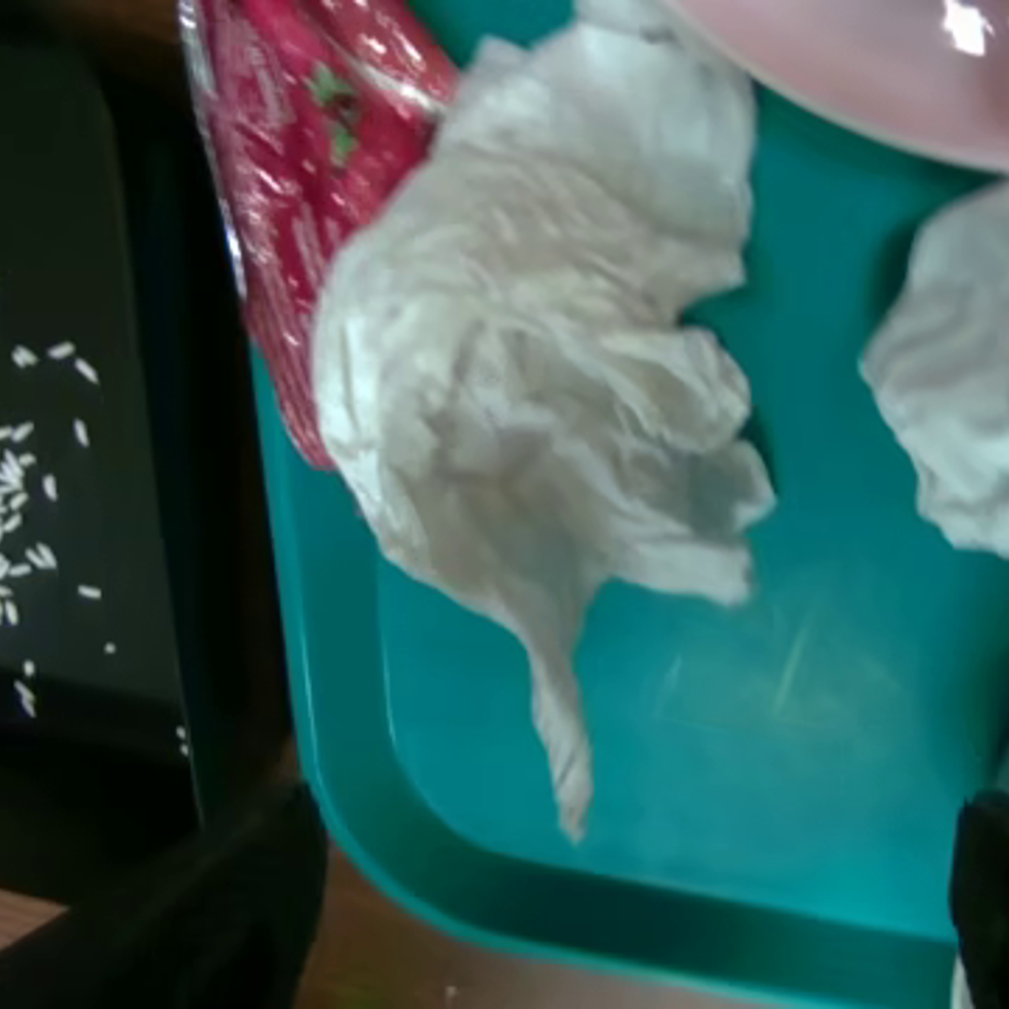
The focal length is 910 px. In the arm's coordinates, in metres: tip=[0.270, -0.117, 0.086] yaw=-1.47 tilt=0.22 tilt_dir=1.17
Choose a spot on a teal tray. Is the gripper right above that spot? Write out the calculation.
Teal tray: at (802, 716)
Going straight down, the gripper lands at: (715, 566)
Error right in the picture ≈ 0.018 m
Error up in the picture ≈ -0.042 m
Picture right, in the arm's axes = (cos(yaw), sin(yaw)) = (cos(-1.47), sin(-1.47)) = (0.101, -0.995)
Picture up, in the arm's axes = (-sin(yaw), cos(yaw)) = (0.995, 0.101)
Move = error right * picture right + error up * picture up = 0.018 * (0.101, -0.995) + (-0.042) * (0.995, 0.101) = (-0.040, -0.022) m
Goal = tip + move = (0.270, -0.117) + (-0.040, -0.022) = (0.230, -0.139) m
Length of the move = sqrt((-0.040)^2 + (-0.022)^2) = 0.046 m
Lined up (within 0.02 m)? 0.046 >= 0.02, so no
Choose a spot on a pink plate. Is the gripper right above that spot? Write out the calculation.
Pink plate: at (909, 68)
Going straight down, the gripper lands at: (715, 566)
Error right in the picture ≈ 0.025 m
Error up in the picture ≈ 0.079 m
Picture right, in the arm's axes = (cos(yaw), sin(yaw)) = (cos(-1.47), sin(-1.47)) = (0.101, -0.995)
Picture up, in the arm's axes = (-sin(yaw), cos(yaw)) = (0.995, 0.101)
Move = error right * picture right + error up * picture up = 0.025 * (0.101, -0.995) + 0.079 * (0.995, 0.101) = (0.081, -0.017) m
Goal = tip + move = (0.270, -0.117) + (0.081, -0.017) = (0.351, -0.134) m
Length of the move = sqrt(0.081^2 + (-0.017)^2) = 0.083 m
Lined up (within 0.02 m)? 0.083 >= 0.02, so no
